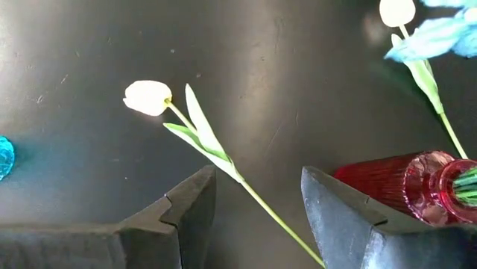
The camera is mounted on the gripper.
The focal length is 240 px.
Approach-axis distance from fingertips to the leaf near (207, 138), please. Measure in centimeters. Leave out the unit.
14.2
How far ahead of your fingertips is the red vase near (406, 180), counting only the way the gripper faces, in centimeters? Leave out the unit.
4.4
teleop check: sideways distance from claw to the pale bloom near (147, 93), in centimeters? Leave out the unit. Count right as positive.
-10.9
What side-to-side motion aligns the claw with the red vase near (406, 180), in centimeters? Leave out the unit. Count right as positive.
10.1
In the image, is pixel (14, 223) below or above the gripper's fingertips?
below
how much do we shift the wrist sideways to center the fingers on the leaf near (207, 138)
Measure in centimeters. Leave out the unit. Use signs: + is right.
-4.5
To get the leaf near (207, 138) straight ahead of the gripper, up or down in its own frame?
down
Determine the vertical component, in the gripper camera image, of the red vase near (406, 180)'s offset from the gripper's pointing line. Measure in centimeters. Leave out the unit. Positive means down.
2.6
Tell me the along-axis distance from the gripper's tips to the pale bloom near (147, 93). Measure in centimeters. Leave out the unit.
16.0
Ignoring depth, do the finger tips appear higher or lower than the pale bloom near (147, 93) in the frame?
lower
